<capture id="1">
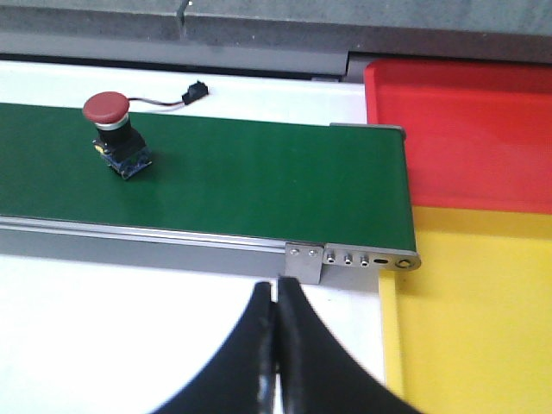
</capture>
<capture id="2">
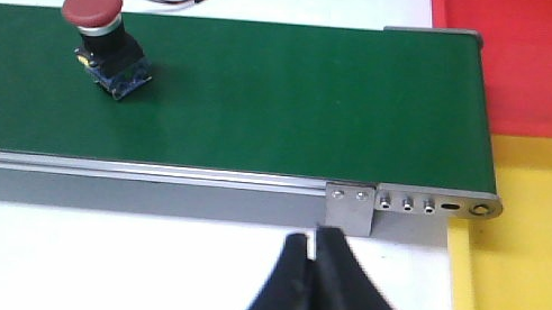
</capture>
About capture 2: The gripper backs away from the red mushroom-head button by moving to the right.
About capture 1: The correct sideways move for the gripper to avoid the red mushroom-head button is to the right.
